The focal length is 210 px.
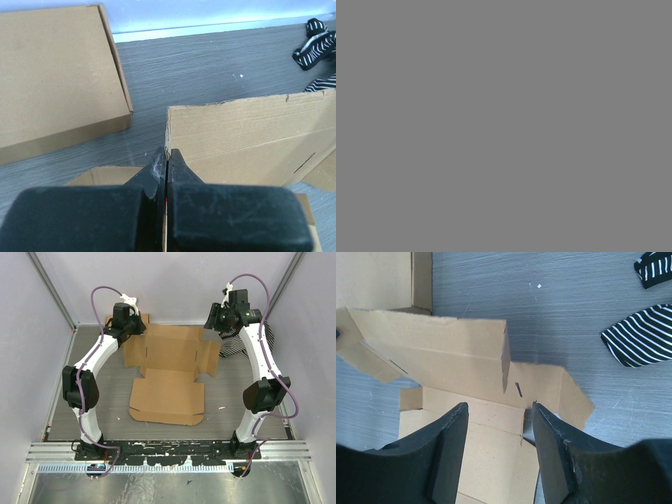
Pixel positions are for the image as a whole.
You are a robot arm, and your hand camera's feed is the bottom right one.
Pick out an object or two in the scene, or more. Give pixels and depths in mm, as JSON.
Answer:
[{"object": "paper box", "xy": [473, 457], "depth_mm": 473}]

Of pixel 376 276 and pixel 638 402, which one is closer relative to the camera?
pixel 638 402

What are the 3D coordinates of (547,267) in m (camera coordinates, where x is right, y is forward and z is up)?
(0.089, 0.388, 0.214)

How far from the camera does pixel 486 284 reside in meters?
0.435

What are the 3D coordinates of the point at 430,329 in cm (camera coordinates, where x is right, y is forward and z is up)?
(-9.2, 26.8, 6.6)

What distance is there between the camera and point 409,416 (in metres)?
0.508

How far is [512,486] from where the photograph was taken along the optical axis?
0.444 metres

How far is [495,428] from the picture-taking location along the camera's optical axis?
0.449 meters

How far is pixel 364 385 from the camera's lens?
589 mm

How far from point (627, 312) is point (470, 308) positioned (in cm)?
30.4

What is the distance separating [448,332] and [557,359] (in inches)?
8.66

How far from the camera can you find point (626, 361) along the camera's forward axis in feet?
1.110

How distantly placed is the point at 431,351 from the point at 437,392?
20.4 cm

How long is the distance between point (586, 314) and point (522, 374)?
18.1cm

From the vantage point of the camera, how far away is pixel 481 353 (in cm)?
26.8

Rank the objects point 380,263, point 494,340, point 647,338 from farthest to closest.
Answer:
point 380,263 → point 647,338 → point 494,340

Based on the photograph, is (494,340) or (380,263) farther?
(380,263)

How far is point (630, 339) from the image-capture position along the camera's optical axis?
0.336 metres
